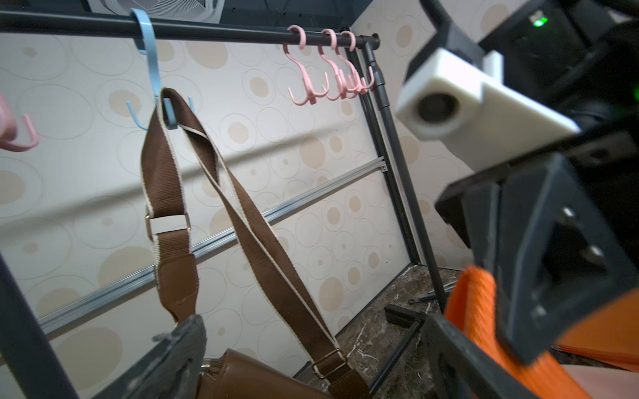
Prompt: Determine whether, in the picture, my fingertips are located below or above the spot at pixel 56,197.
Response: Below

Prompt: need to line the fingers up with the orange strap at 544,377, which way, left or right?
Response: Right

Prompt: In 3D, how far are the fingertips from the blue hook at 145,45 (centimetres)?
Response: 31.2 centimetres

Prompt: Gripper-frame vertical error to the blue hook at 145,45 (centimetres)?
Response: Up: 11.8 centimetres

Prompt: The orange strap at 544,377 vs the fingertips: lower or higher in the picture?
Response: Lower

